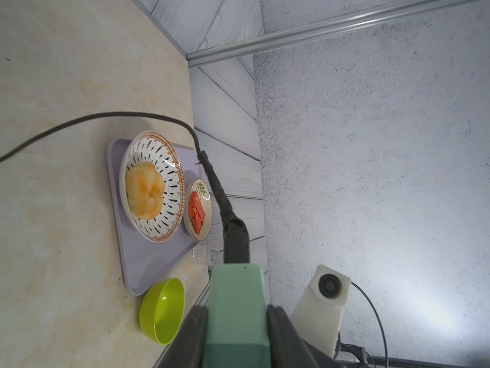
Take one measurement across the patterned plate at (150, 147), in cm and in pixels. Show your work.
Physical size ≈ 20.0 cm
Edge pixels: (149, 239), (154, 131)
Apparent size = √((154 - 149)² + (239 - 131)²) = 108 px
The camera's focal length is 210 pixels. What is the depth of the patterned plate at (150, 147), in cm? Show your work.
Depth = focal length × physical size / apparent size = 210 × 20.0 / 108 = 38.9 cm
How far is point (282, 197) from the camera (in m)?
0.723
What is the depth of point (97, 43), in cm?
33.8
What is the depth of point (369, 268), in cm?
68.5
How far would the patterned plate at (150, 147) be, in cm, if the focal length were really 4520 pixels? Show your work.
Depth = focal length × physical size / apparent size = 4520 × 20.0 / 108 = 837.0 cm
